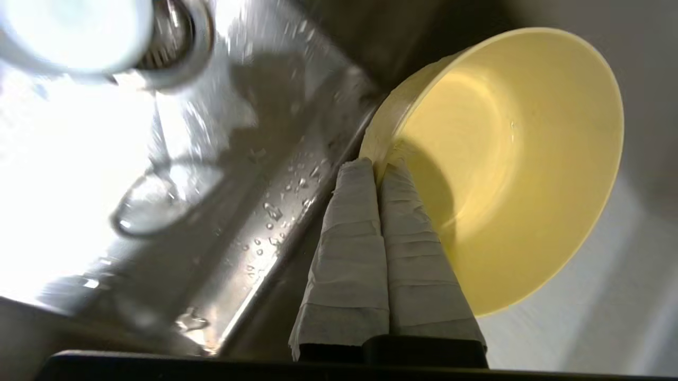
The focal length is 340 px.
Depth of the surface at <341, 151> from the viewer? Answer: Its depth is about 423mm.
